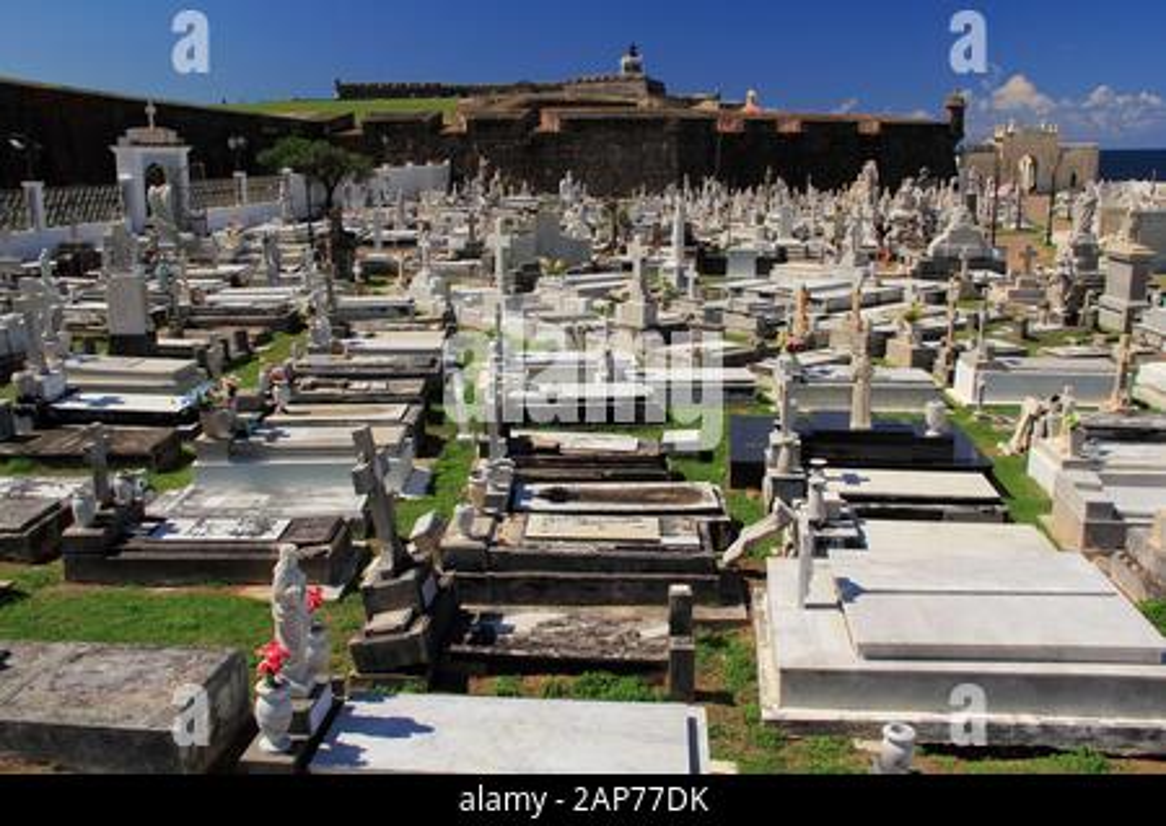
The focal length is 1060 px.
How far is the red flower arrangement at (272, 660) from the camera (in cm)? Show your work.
Edges: (271, 640), (271, 685)
True size ≈ 22.8 cm
Size in pixels = 685 − 640 = 45 px
Distance from the camera = focal length × true size / size in pixels = 1060 × 22.8 / 45 = 537.1 cm
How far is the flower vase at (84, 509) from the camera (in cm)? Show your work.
Edges: (82, 491), (82, 528)
True size ≈ 29.4 cm
Size in pixels = 528 − 491 = 37 px
Distance from the camera = focal length × true size / size in pixels = 1060 × 29.4 / 37 = 842.3 cm
